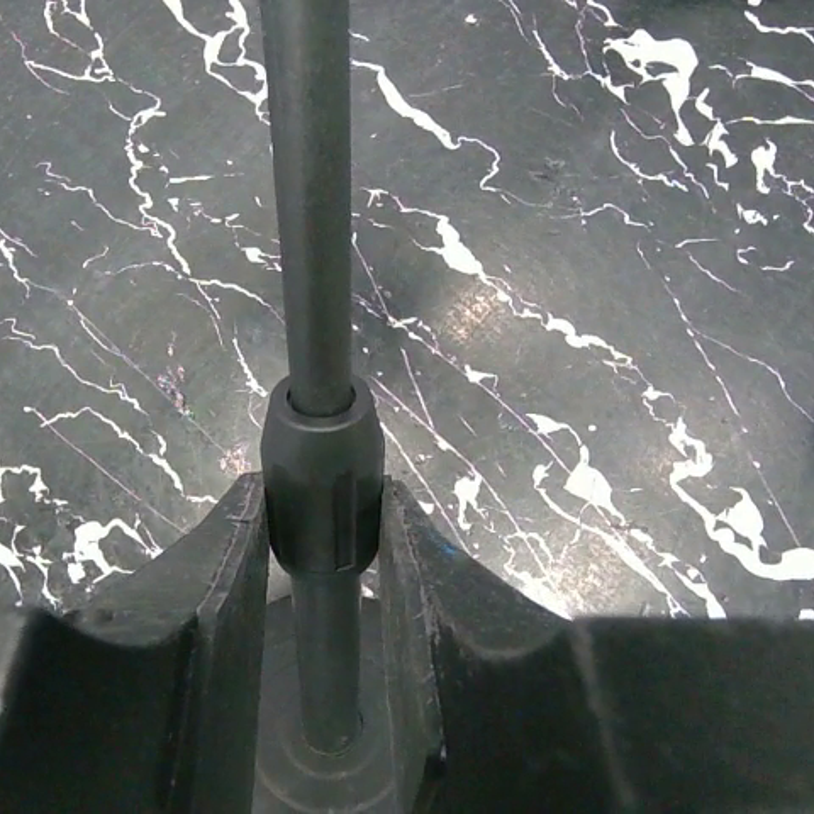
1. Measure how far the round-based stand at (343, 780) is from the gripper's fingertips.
The fingertips are 88 millimetres from the round-based stand at (343, 780).
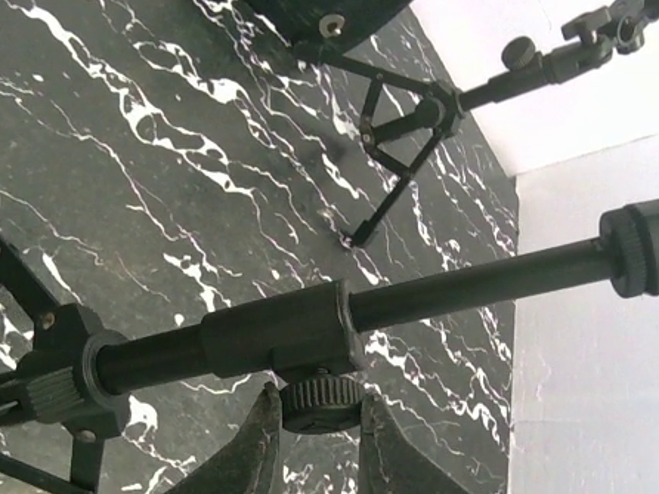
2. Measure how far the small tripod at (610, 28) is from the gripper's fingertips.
The fingertips are 363 millimetres from the small tripod at (610, 28).
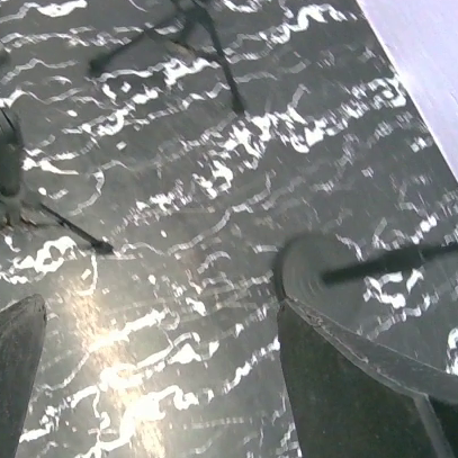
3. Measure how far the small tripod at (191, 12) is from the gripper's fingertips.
The fingertips are 377 millimetres from the small tripod at (191, 12).
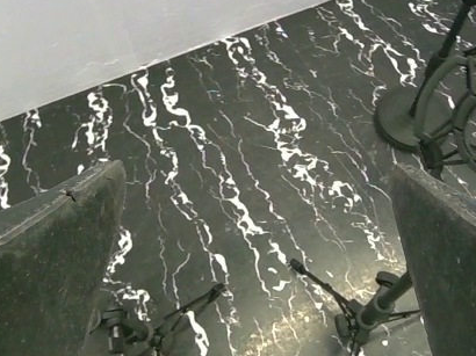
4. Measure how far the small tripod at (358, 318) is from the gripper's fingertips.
The fingertips are 363 millimetres from the small tripod at (358, 318).
